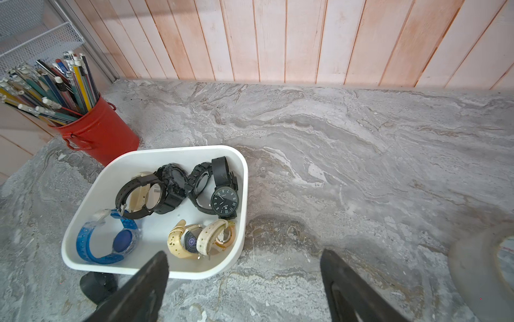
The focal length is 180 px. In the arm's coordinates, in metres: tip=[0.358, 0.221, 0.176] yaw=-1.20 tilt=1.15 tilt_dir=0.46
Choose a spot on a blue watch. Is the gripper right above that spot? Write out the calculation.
Blue watch: pixel (122, 240)
Where the gripper would land: (272, 292)
Gap right in the image ≈ -0.217 m
Gap up in the image ≈ 0.059 m
Image right, in the arm's axes = (cos(yaw), sin(yaw)) = (cos(-1.20), sin(-1.20)) = (0.362, -0.932)
Image up, in the arm's axes = (-sin(yaw), cos(yaw)) = (0.932, 0.362)
Move = gap right × image right + gap up × image up = -0.217 × (0.362, -0.932) + 0.059 × (0.932, 0.362) = (-0.024, 0.224) m
Target = tip + move = (0.358, 0.221) + (-0.024, 0.224) = (0.334, 0.445) m
Length of the move = √((-0.024)² + 0.224²) = 0.225 m
Lined up (within 0.02 m)? 0.225 ≥ 0.02, so no
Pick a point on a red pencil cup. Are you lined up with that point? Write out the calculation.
Red pencil cup: pixel (103, 139)
Where the gripper would land: (272, 292)
Gap right in the image ≈ -0.301 m
Gap up in the image ≈ 0.222 m
Image right, in the arm's axes = (cos(yaw), sin(yaw)) = (cos(-1.20), sin(-1.20)) = (0.362, -0.932)
Image up, in the arm's axes = (-sin(yaw), cos(yaw)) = (0.932, 0.362)
Move = gap right × image right + gap up × image up = -0.301 × (0.362, -0.932) + 0.222 × (0.932, 0.362) = (0.098, 0.361) m
Target = tip + move = (0.358, 0.221) + (0.098, 0.361) = (0.456, 0.582) m
Length of the move = √(0.098² + 0.361²) = 0.374 m
Lined up (within 0.02 m)? 0.374 ≥ 0.02, so no
